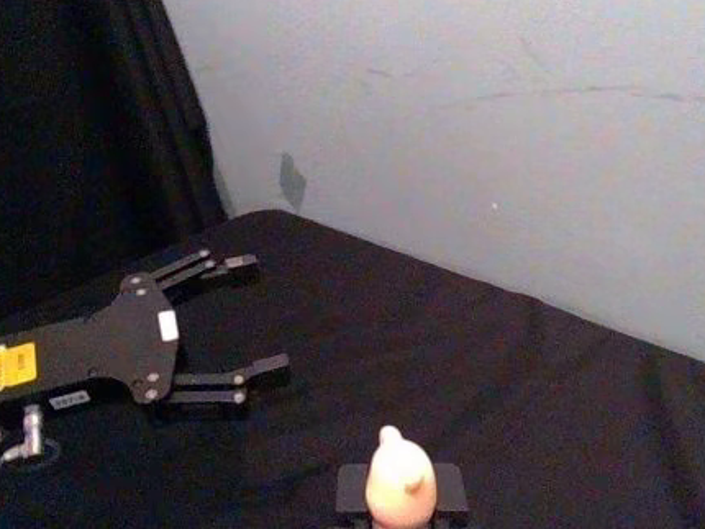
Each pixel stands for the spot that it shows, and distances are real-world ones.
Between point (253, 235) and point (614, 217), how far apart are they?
0.465 metres

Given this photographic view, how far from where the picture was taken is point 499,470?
377 mm

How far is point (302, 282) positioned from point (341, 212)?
11.5cm

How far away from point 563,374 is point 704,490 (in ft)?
0.399

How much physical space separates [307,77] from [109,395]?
1.427 feet

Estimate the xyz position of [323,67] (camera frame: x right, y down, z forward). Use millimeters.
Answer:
(-28, -192, 637)

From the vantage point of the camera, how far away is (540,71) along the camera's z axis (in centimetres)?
43.8

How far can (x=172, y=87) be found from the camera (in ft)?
2.919

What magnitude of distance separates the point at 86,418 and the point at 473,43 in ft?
1.365

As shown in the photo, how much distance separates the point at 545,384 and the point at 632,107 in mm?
188

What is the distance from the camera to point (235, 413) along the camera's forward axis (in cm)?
31.7

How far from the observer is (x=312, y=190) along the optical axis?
765 millimetres

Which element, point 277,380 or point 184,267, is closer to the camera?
point 277,380

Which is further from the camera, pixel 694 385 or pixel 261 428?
pixel 261 428

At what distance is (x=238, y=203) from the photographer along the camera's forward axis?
0.963 meters

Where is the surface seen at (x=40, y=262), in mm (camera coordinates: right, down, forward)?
(-424, -2, 885)

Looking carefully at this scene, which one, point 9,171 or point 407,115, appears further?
point 9,171

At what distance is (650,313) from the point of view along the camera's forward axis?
0.448 m

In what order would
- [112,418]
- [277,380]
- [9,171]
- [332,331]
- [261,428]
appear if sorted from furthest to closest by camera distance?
1. [9,171]
2. [332,331]
3. [112,418]
4. [261,428]
5. [277,380]

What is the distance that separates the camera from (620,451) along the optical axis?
1.211 ft

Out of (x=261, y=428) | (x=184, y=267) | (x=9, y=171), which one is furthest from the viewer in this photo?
(x=9, y=171)

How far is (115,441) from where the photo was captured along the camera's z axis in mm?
481

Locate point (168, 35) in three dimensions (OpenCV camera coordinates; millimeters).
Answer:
(-245, -305, 870)
